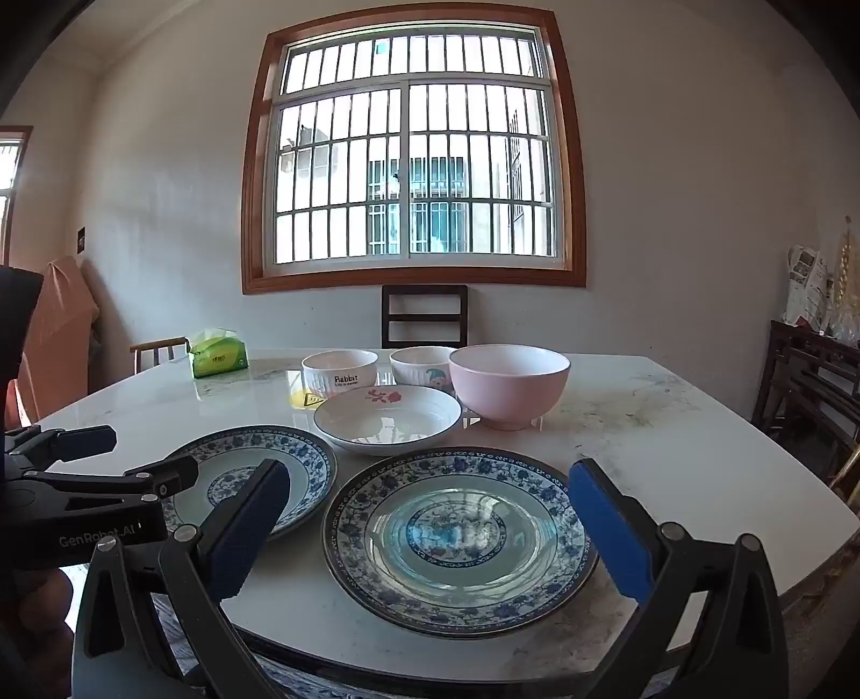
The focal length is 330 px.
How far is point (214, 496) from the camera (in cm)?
23.7
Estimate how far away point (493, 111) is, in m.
1.222
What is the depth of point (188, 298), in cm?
136.8
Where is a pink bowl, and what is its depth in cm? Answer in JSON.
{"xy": [509, 385], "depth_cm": 32.4}
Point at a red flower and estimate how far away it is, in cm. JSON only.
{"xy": [392, 396], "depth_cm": 44.8}
